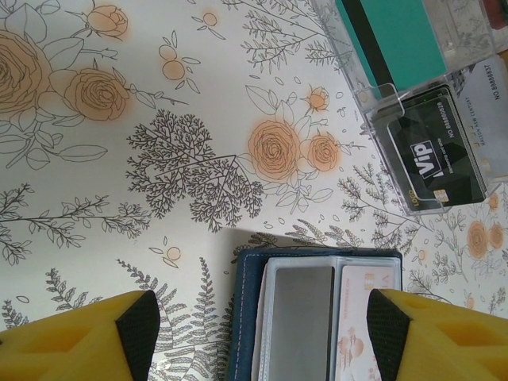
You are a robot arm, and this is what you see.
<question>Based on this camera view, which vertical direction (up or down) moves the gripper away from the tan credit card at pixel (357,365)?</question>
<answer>up</answer>
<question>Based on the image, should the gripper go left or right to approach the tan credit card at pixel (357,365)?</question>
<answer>right</answer>
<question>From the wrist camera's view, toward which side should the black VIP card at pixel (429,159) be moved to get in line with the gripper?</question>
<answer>left</answer>
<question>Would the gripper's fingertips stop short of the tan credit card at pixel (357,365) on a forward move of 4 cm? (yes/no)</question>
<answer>Yes</answer>
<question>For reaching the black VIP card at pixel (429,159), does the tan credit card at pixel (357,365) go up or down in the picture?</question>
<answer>up</answer>
